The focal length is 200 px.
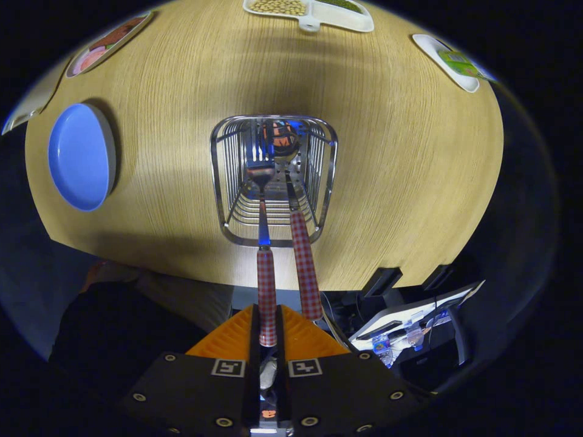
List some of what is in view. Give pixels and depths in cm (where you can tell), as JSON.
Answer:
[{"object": "white divided tray", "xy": [336, 18]}, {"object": "red-checked handle", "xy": [304, 267]}, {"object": "wooden table", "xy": [409, 182], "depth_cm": 21.9}, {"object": "wire cutlery holder", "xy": [218, 182]}, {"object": "white dish", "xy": [430, 48]}, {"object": "blue plate", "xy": [81, 156]}]

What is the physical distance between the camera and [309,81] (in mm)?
151

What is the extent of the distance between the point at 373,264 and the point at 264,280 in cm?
24.1

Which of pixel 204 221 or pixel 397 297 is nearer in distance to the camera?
pixel 204 221

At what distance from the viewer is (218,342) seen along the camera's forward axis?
0.264ft

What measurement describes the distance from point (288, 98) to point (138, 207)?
263 mm

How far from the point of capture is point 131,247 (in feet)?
0.927

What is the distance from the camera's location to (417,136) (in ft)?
0.599

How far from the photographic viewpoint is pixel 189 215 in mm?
244

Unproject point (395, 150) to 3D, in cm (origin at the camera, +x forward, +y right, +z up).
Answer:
(19.5, 12.1, 9.0)

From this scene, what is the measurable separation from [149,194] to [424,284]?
0.562 m

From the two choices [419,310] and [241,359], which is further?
[419,310]

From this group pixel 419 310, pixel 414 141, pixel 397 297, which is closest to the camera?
pixel 414 141

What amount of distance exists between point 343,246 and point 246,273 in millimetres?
165

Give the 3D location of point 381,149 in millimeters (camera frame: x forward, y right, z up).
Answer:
(196, 103, 89)

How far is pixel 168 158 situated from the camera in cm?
19.4

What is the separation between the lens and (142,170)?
20.0cm

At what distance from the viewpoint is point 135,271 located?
308 millimetres
